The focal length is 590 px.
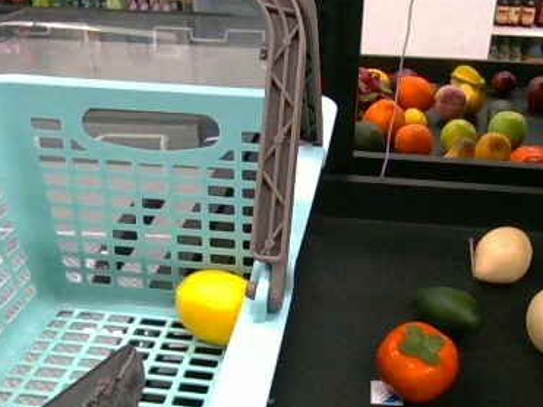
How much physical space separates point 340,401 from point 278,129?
47.1 centimetres

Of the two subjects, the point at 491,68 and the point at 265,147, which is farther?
the point at 491,68

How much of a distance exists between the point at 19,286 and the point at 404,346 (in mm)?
370

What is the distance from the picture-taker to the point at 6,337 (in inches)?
18.23

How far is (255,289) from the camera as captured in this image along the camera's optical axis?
211mm

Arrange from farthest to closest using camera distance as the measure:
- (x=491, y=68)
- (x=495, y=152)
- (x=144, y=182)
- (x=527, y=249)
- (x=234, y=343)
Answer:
(x=491, y=68) > (x=495, y=152) > (x=527, y=249) > (x=144, y=182) > (x=234, y=343)

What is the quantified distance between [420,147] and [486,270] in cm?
43.1

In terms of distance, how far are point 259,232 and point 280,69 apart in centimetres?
6.0

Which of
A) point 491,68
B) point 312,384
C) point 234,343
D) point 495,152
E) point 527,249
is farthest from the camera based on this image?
point 491,68

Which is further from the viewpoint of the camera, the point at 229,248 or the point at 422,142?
the point at 422,142

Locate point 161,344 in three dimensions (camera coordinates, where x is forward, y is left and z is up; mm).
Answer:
(463, 86, -112)

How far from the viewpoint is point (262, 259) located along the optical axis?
0.209m

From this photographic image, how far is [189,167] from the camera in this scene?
1.519 ft

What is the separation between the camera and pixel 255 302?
8.19 inches

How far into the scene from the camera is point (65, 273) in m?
0.513

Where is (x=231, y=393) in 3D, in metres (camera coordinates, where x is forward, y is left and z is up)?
(0.181, 0.012, -0.060)

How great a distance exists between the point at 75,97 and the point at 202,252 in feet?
0.496

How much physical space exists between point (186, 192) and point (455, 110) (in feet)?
3.474

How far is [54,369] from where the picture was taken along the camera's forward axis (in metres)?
0.443

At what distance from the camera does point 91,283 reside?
512mm

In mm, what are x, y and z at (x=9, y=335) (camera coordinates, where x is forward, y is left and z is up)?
(466, 204, -104)

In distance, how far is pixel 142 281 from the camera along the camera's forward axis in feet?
1.654

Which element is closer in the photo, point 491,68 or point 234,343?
point 234,343
